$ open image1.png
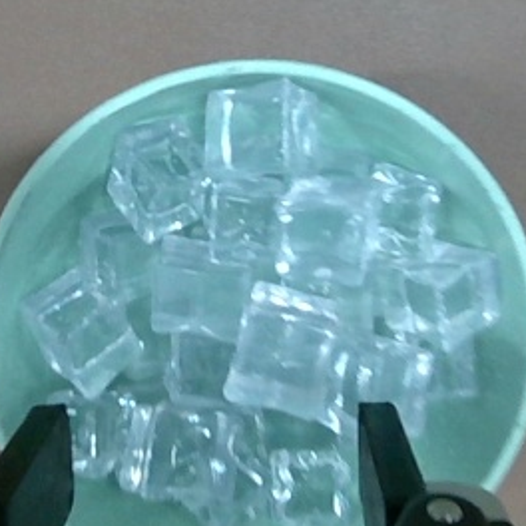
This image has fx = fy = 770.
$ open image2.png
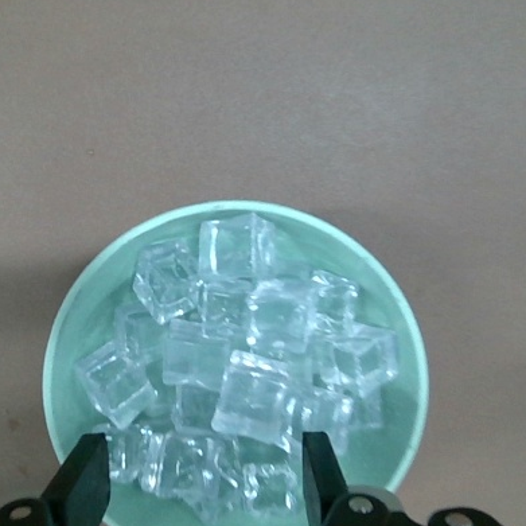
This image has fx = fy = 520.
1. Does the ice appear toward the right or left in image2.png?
Left
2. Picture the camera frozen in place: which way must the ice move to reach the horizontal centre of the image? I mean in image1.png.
Right
